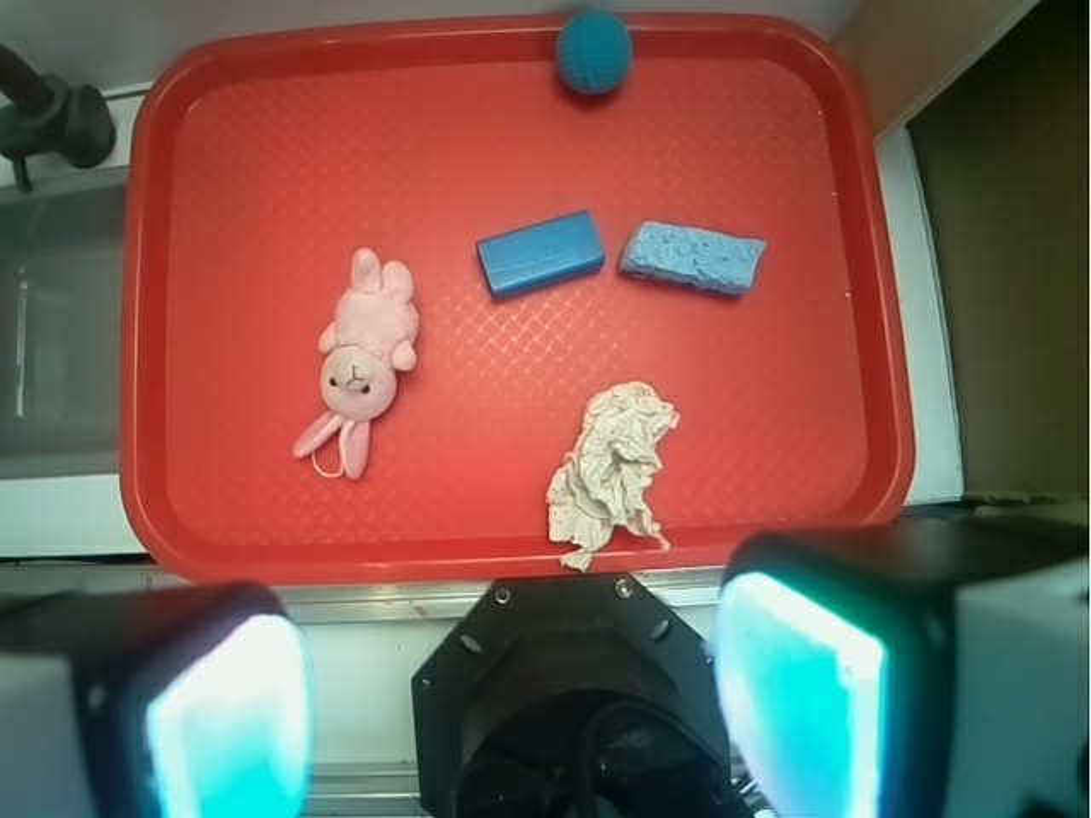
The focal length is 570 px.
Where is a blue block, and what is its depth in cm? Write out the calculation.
Pixel: (541, 254)
Endpoints: (483, 271), (598, 238)
Size in the image = √((598 − 483)² + (271 − 238)²) = 120 px
Physical size ≈ 6.2 cm
Depth = focal length × physical size ÷ size in the image = 570 × 6.2 ÷ 120 = 29.4 cm
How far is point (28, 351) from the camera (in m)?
0.301
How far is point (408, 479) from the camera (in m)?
0.292
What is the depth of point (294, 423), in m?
0.294
